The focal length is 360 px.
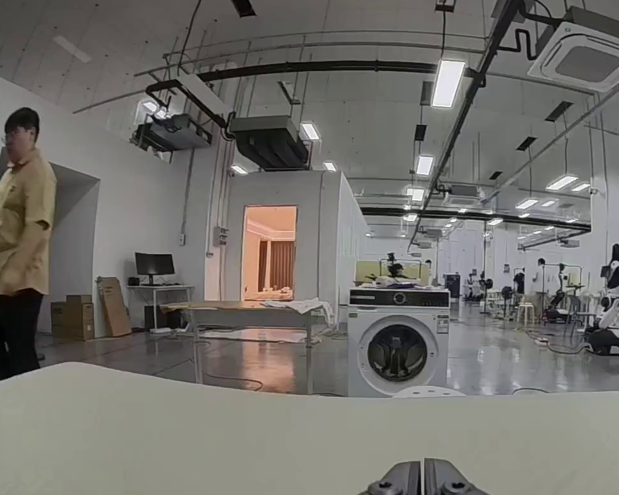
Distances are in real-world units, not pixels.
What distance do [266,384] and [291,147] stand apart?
4455mm

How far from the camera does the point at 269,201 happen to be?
23.833ft

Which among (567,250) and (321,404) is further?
(567,250)

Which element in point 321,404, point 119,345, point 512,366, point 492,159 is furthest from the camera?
point 492,159

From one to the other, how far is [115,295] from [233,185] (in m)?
3.236

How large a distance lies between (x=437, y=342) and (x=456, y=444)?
4.563 ft

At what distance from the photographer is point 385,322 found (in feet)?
6.303

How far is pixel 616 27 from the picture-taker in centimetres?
215.2

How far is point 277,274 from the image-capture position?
760.7cm

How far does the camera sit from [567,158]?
6814 millimetres

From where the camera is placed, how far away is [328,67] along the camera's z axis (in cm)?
451.0

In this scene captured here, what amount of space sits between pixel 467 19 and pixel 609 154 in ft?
12.562

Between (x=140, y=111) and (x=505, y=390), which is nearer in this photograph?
(x=505, y=390)

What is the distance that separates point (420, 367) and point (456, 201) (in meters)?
6.905

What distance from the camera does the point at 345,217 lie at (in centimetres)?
752.7

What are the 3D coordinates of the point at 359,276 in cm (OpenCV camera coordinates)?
(102.6, 58.8, 744.3)

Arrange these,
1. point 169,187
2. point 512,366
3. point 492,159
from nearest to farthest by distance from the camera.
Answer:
point 512,366, point 169,187, point 492,159

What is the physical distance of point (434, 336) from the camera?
1.859 meters

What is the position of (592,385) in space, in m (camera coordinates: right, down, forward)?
(2.398, 1.165, 2.249)

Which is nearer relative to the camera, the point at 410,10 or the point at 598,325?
the point at 598,325

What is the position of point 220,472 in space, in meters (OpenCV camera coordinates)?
(-0.167, 0.341, 0.501)

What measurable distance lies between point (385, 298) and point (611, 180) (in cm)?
632.8

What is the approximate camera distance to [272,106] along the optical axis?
8.538m
